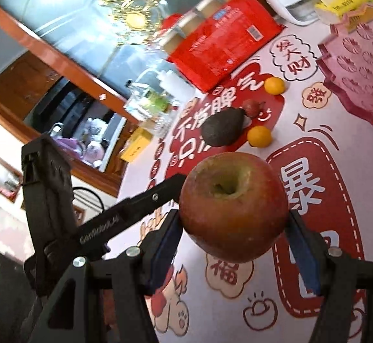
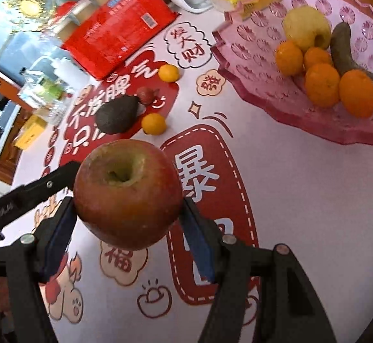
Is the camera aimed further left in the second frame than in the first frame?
no

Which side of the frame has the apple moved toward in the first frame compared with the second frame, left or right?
right

